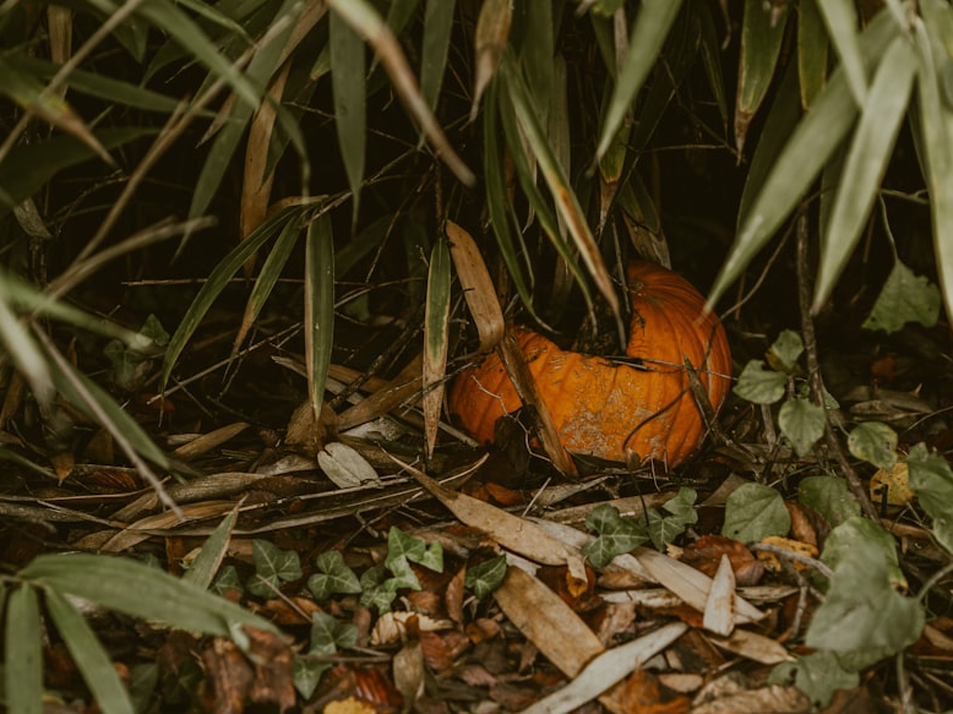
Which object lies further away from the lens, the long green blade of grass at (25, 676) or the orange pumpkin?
the orange pumpkin

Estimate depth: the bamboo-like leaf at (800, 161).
approximately 97.6 centimeters

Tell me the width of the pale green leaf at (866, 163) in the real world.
approximately 2.5 centimeters

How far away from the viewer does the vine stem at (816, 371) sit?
approximately 117.0 centimeters

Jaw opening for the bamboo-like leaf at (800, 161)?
approximately 2.6 centimeters

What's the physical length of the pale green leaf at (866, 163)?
approximately 17.2 centimeters

